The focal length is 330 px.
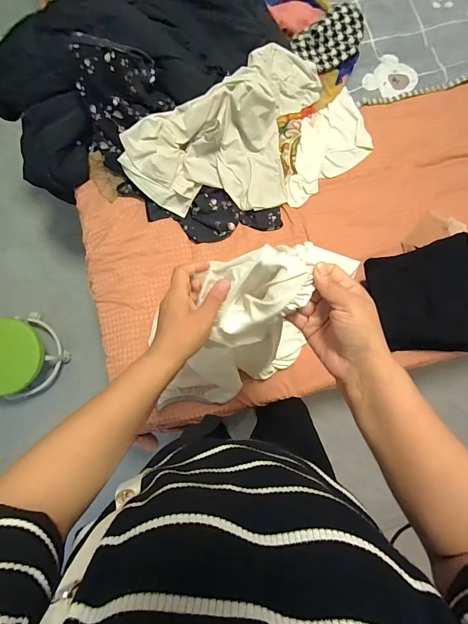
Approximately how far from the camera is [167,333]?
0.360 metres

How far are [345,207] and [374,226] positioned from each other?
0.095 m

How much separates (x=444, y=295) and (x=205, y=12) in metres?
0.897

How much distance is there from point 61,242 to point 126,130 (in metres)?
0.692

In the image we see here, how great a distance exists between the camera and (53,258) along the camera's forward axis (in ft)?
4.204

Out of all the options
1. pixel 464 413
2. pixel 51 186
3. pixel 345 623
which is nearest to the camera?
pixel 345 623

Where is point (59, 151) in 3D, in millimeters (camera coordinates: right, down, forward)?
(-437, -403, 822)

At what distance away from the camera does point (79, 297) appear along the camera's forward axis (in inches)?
51.50

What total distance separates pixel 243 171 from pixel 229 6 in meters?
0.360

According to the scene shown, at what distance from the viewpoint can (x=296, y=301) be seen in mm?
327

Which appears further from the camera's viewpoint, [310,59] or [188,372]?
[310,59]

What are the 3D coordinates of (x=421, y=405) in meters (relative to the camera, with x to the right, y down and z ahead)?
(0.171, 0.085, 0.298)

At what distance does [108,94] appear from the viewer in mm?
716

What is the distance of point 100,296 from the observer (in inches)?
32.46

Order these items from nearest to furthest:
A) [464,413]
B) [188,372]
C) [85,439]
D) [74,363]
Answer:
[85,439], [188,372], [74,363], [464,413]

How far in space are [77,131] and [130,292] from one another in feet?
1.374

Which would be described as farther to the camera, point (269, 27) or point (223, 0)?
point (269, 27)

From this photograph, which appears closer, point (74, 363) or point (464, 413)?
point (74, 363)

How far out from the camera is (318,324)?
13.70 inches

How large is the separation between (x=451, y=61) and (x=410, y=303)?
2.591 feet

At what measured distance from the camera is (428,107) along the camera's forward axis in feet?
3.146

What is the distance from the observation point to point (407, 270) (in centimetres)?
84.3

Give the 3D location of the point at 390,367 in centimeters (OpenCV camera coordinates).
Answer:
(14.2, 5.1, 29.4)
